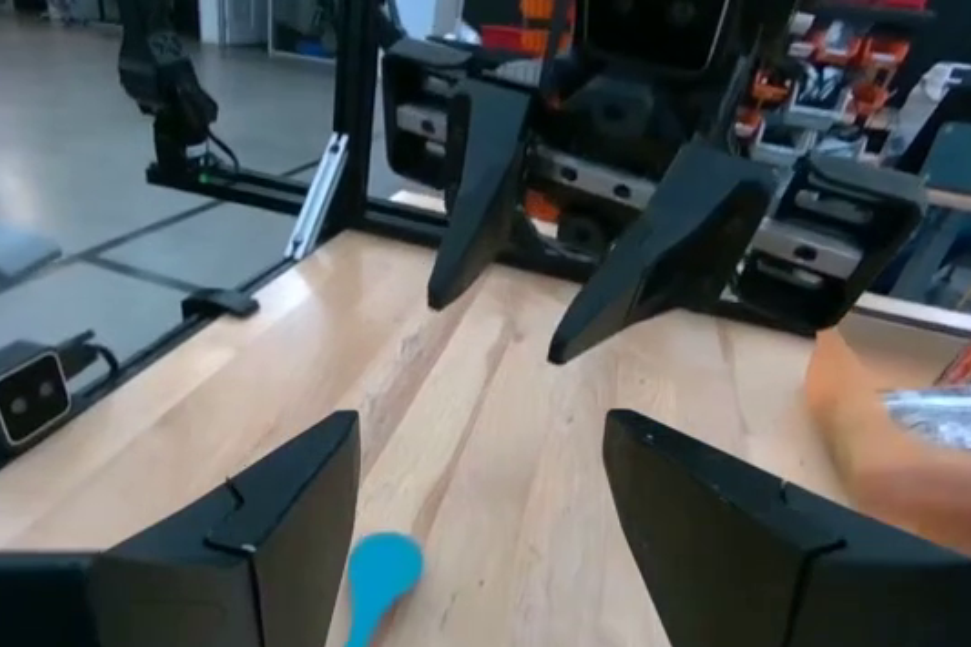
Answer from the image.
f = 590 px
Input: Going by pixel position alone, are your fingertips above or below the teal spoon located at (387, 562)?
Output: above
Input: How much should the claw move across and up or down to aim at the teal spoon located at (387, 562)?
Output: 2.9cm to the left / 15.7cm down
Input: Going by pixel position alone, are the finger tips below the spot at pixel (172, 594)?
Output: no
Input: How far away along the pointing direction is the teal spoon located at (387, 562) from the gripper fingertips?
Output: 13.9cm
